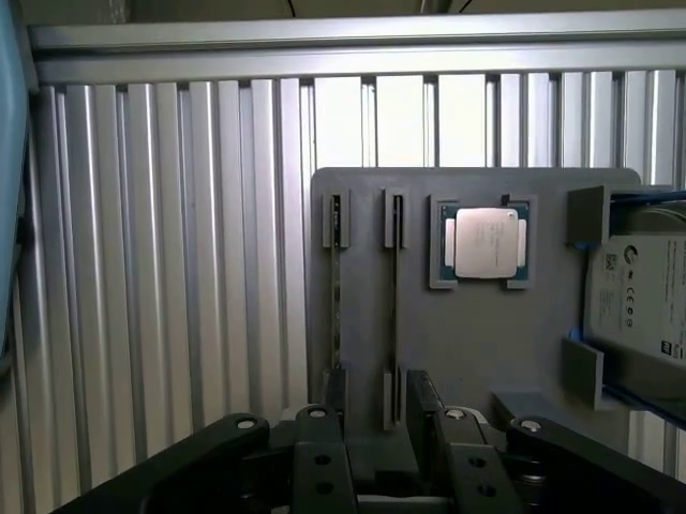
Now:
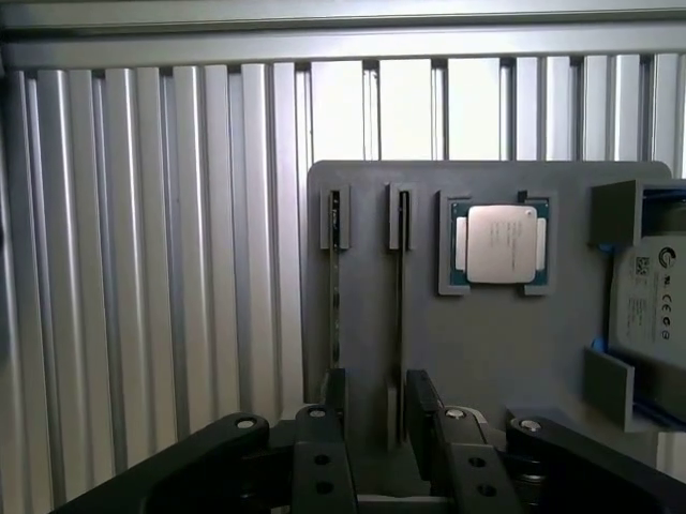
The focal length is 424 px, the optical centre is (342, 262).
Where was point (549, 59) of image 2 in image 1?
[530, 75]
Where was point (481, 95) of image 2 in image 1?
[469, 108]
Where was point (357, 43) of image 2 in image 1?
[356, 61]
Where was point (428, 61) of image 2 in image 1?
[420, 77]
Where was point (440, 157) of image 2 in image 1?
[431, 164]
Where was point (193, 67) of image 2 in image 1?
[207, 83]
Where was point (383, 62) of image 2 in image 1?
[379, 78]
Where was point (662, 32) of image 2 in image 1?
[632, 52]
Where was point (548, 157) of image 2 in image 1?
[529, 164]
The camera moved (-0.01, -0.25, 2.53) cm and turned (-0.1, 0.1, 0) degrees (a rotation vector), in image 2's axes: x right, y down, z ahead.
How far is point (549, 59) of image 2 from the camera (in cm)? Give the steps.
In image 1: (530, 75)
Lens distortion: small
Without the rotation = (530, 75) rotated by (0.1, -0.1, 0) degrees = (529, 74)
Shift in x = 529 - 549 = -20 px
Pixels from centre = 529 - 342 = 187 px
Depth = (focal length * move right - pixels from centre * move ahead) / shift = (424 * (-0.01) - 187 * 2.53) / (-20) = (-4.24 - 473.11) / (-20) = -477.35 / (-20) = 23.9 cm
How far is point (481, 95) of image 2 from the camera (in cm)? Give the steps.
In image 1: (469, 108)
Lens distortion: small
Without the rotation = (469, 108) rotated by (0.1, -0.1, 0) degrees = (468, 107)
Shift in x = 468 - 481 = -13 px
Pixels from centre = 468 - 342 = 126 px
Depth = (focal length * move right - pixels from centre * move ahead) / shift = (424 * (-0.01) - 126 * 2.53) / (-13) = (-4.24 - 318.78) / (-13) = -323.02 / (-13) = 24.8 cm
